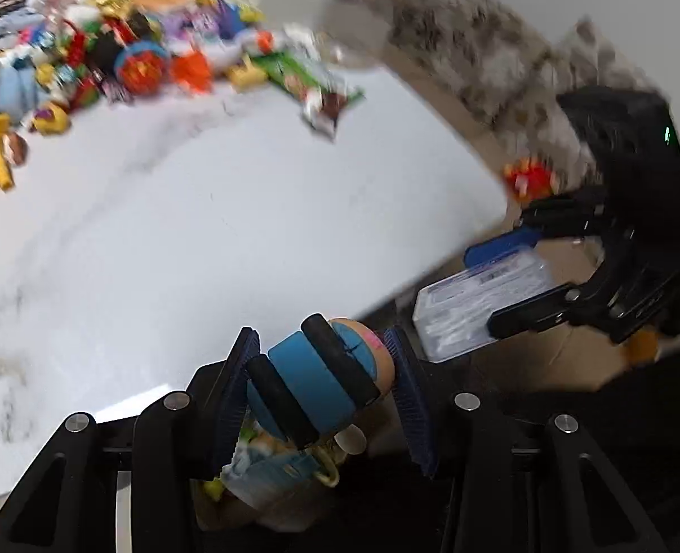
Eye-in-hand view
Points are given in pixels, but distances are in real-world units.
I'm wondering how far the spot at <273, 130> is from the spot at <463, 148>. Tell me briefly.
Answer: Roughly 28.3 cm in a straight line.
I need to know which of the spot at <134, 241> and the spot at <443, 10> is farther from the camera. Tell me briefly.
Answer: The more distant is the spot at <443, 10>.
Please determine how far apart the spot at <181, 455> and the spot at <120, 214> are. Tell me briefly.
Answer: That's roughly 25.9 cm.
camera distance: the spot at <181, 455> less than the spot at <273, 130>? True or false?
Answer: True
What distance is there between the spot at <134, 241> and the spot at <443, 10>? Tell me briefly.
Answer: 157.5 cm
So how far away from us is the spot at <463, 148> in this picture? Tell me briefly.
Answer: Close to 46.5 cm.
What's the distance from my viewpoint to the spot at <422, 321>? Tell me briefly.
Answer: Maybe 19.7 cm.
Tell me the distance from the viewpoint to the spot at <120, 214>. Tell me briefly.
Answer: Roughly 25.0 cm from the viewpoint.
